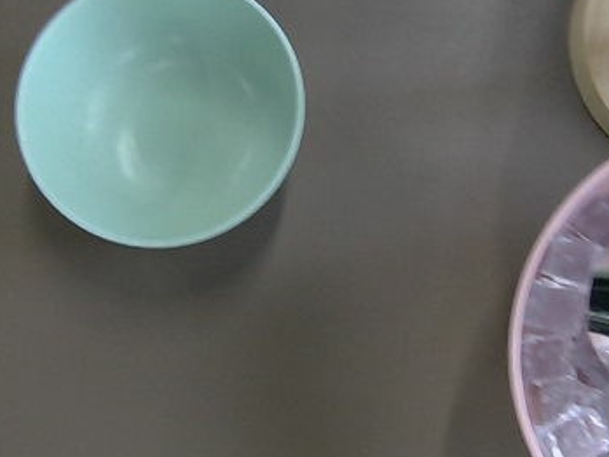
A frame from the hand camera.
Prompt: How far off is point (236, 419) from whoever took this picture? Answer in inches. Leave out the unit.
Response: 16.6

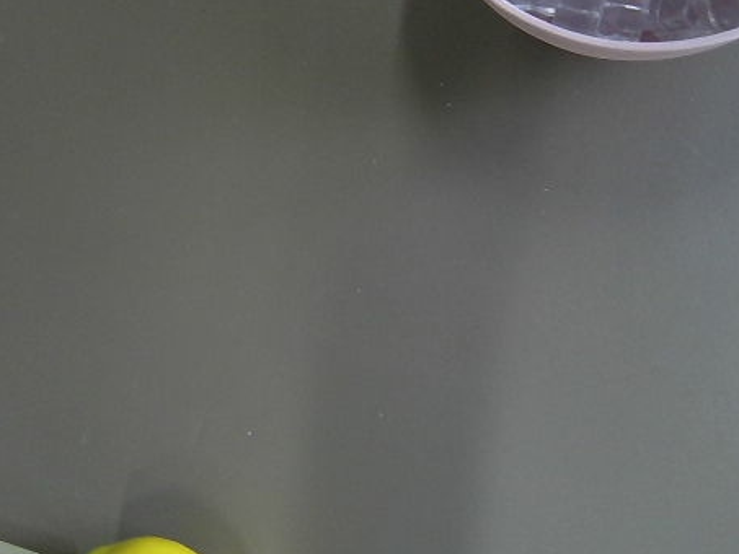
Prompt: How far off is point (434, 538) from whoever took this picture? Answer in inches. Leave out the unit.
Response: 15.1

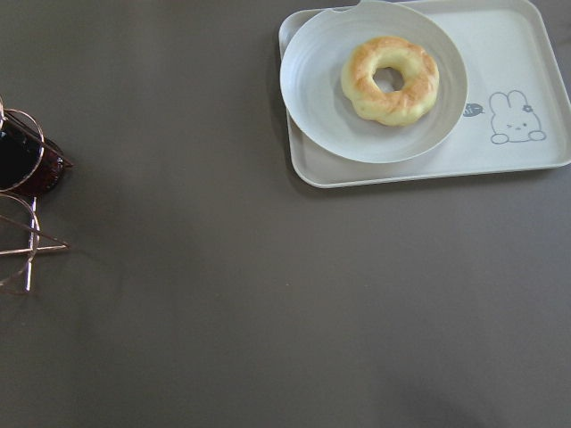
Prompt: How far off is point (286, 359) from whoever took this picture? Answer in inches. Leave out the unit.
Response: 14.3

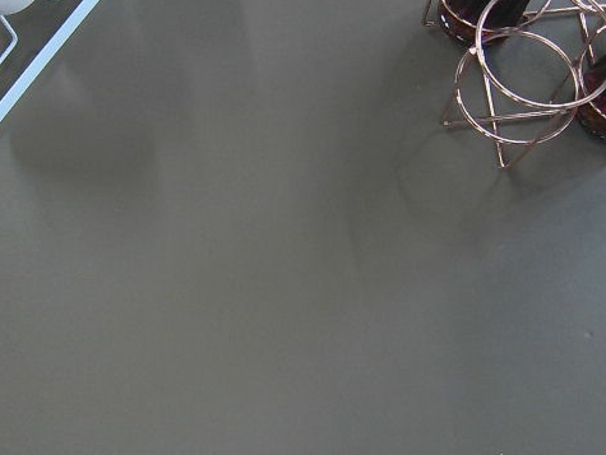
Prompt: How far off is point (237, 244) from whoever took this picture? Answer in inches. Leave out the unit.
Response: 18.0

